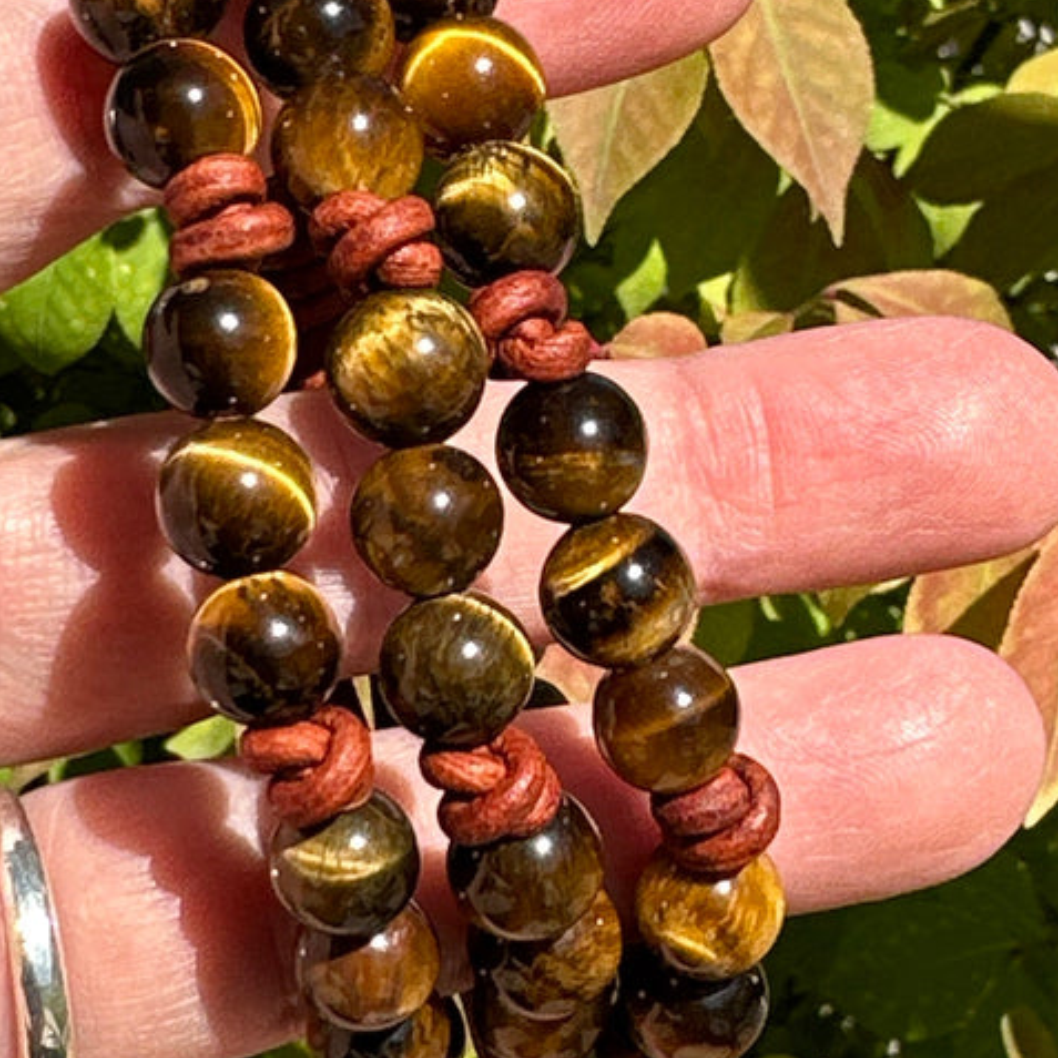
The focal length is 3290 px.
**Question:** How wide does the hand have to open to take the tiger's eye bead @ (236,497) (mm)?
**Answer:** 10

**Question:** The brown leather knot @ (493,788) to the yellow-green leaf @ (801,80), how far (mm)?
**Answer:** 70

